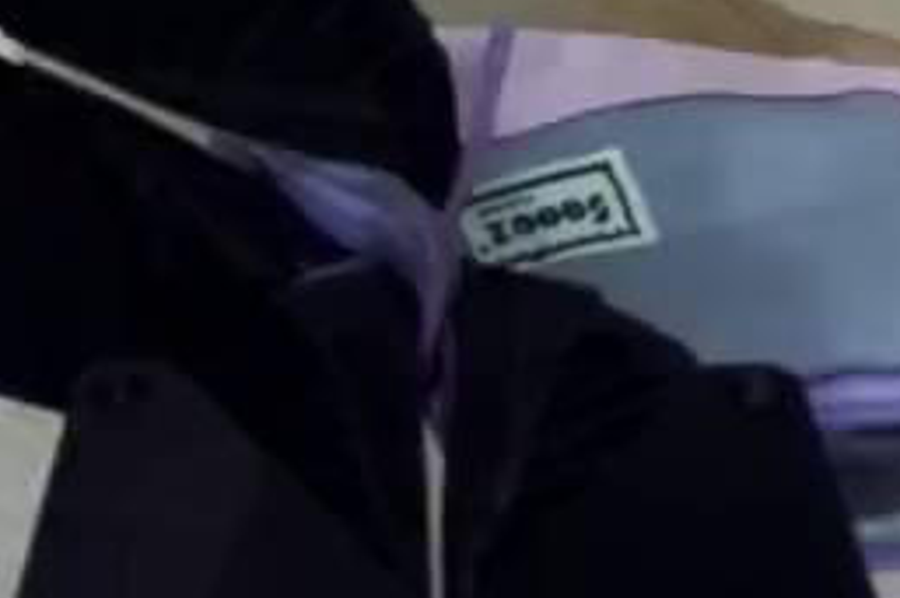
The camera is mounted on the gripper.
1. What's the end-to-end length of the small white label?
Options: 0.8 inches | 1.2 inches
1.2 inches
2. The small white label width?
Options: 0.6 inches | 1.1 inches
0.6 inches
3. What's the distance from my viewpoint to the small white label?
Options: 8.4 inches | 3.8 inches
8.4 inches
